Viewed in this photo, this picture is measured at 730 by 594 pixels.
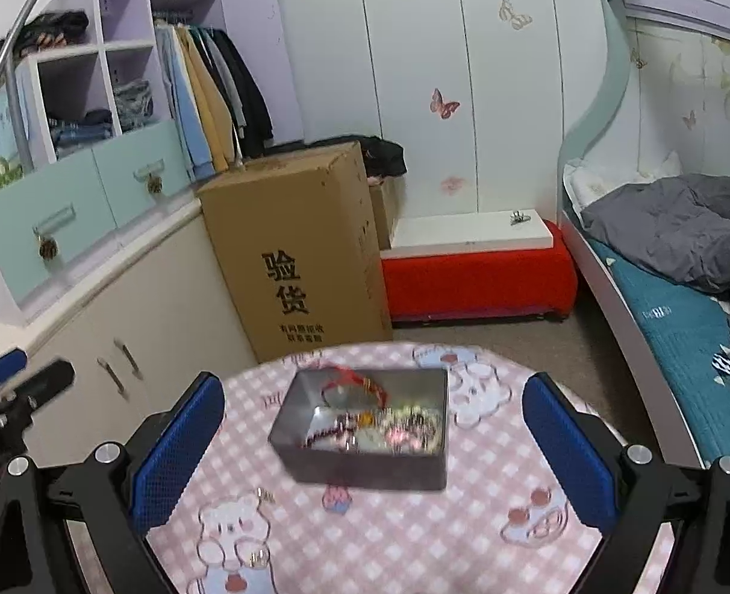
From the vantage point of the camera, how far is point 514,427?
1.056 feet

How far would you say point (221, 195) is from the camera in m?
0.966

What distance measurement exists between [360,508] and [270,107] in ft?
4.994

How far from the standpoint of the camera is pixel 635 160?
1.263 m

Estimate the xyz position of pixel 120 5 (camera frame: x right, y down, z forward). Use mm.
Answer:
(-849, -965, 757)

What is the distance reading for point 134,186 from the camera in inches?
34.20

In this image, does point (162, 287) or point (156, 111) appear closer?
point (162, 287)

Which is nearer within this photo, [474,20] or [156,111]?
[156,111]

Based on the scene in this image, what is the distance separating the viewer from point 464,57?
122.5 cm

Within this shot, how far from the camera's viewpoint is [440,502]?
0.278m

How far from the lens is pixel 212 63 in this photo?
1.062 metres

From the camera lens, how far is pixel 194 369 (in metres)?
1.003

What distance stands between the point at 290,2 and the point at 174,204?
995 millimetres

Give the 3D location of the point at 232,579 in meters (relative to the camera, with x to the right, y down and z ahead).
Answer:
(-0.112, 0.240, 0.233)

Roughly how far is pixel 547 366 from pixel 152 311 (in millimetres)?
1308

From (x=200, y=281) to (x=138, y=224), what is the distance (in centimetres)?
25.9

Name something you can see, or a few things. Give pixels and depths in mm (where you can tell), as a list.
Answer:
- cardboard box (300,253): 1036 mm
- cabinet doors (131,361): 758 mm
- red cord (358,382)

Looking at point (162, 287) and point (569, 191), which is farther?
point (569, 191)
